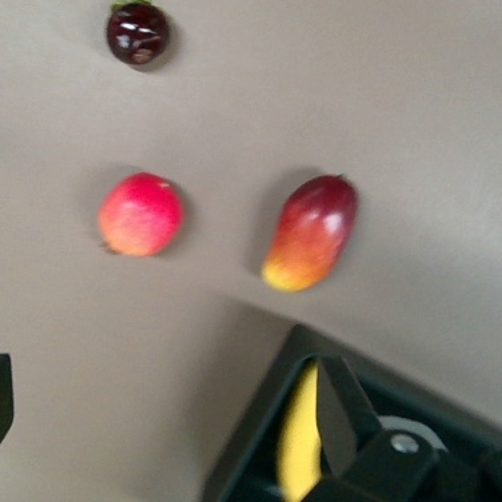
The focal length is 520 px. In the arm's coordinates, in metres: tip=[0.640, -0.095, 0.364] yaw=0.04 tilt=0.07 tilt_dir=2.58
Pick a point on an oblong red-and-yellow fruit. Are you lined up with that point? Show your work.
Oblong red-and-yellow fruit: at (318, 215)
Where the gripper would land: (209, 231)
Offset right in the picture ≈ 0.101 m
Offset up in the picture ≈ 0.020 m
Picture right, in the arm's axes = (cos(yaw), sin(yaw)) = (cos(0.04), sin(0.04)) = (0.999, 0.040)
Picture up, in the arm's axes = (-sin(yaw), cos(yaw)) = (-0.040, 0.999)
Move = offset right · picture right + offset up · picture up = 0.101 · (0.999, 0.040) + 0.020 · (-0.040, 0.999) = (0.100, 0.024) m
Goal = tip + move = (0.640, -0.095) + (0.100, 0.024) = (0.740, -0.071) m
Distance to move = √(0.100² + 0.024²) = 0.103 m
Lined up (within 0.02 m)? 0.103 ≥ 0.02, so no
